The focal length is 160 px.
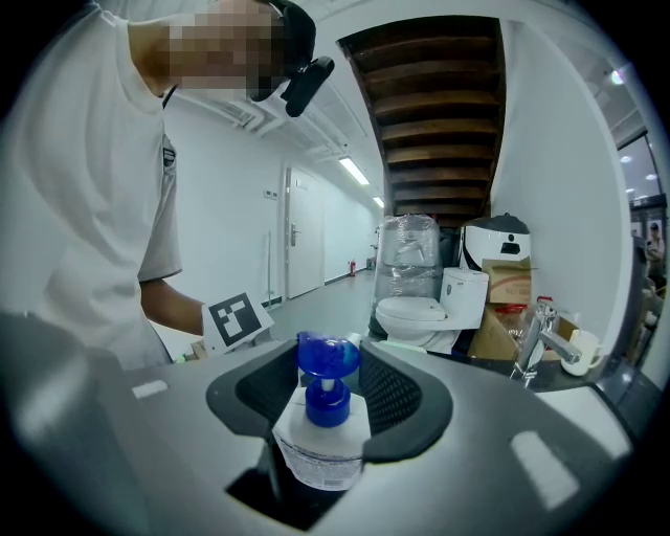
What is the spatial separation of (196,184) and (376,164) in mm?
2861

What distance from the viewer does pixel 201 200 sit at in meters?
1.172

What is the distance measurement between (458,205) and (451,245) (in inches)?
30.30

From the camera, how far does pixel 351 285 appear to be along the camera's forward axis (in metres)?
3.140

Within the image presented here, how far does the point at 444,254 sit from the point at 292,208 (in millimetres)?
1998

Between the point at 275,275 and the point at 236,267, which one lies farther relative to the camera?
the point at 275,275

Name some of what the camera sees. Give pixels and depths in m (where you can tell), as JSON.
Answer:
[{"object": "pump", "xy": [327, 361]}, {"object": "cardboard box", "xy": [508, 288]}, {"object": "bottle", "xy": [319, 424]}, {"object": "toilet", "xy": [419, 309], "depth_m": 0.861}]

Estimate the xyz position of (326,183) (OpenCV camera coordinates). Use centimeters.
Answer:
(-12.2, -154.7, 284.8)

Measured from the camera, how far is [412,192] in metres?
1.795

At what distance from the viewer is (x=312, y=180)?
98.33 inches

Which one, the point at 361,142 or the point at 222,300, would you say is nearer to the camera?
the point at 222,300

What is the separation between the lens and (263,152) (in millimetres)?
1659

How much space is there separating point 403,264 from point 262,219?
1635 mm

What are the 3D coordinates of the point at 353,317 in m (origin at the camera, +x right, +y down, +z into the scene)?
(0.237, 0.610, 1.745)

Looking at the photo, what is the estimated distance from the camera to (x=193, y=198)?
1100 mm

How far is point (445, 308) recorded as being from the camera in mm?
886

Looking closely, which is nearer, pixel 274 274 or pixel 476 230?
pixel 476 230

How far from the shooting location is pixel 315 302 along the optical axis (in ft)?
7.309
